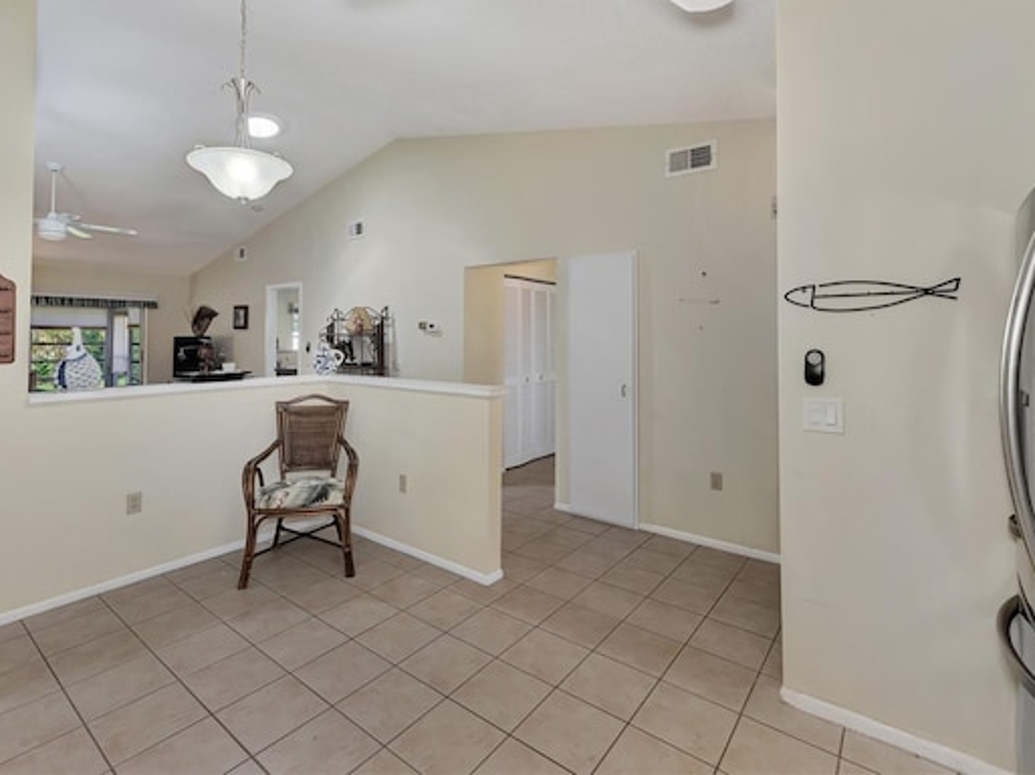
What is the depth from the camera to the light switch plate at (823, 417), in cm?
189.5
